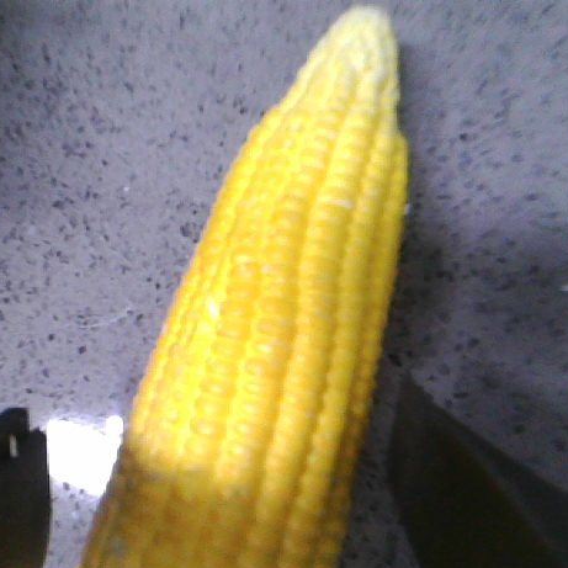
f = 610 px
- the corn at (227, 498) depth estimate (inches): 4
